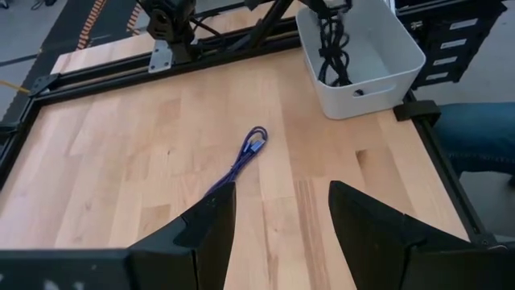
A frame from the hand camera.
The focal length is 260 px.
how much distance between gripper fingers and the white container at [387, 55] 402 mm from the fingertips.
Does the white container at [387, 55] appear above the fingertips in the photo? Yes.
